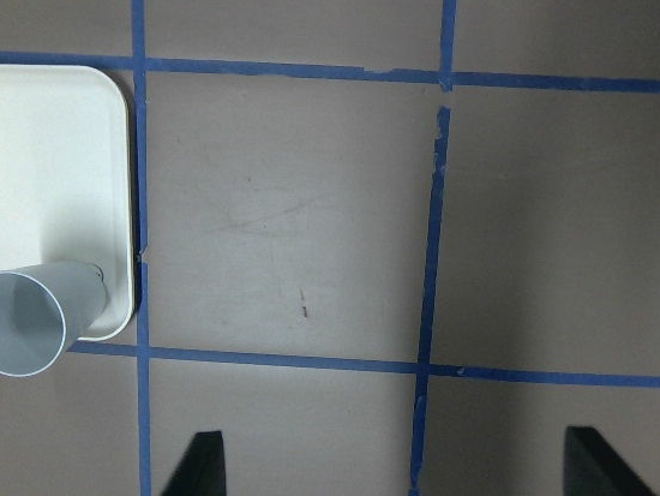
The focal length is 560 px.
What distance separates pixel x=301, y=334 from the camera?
Approx. 47.3 centimeters
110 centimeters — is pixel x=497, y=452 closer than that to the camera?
Yep
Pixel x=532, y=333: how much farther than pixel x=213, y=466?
Approx. 32.4 centimeters
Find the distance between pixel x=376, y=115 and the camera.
Approx. 43.2 centimeters
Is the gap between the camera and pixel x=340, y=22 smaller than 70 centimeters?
Yep
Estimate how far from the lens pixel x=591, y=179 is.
Approx. 43.0 centimeters
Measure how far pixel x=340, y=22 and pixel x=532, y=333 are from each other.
Approx. 29.3 centimeters
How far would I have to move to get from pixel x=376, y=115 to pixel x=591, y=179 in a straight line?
Approx. 17.6 centimeters
